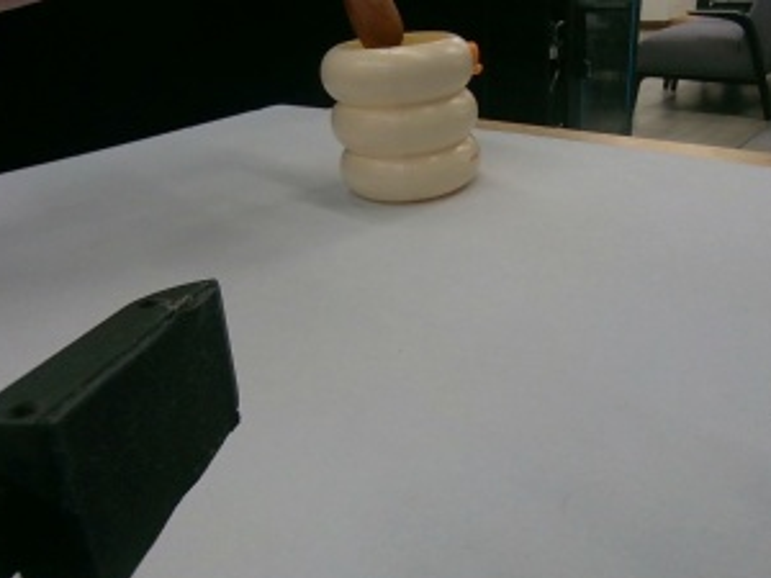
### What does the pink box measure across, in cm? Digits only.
No pink box in view.

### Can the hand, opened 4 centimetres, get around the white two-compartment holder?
White two-compartment holder not visible.

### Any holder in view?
Yes.

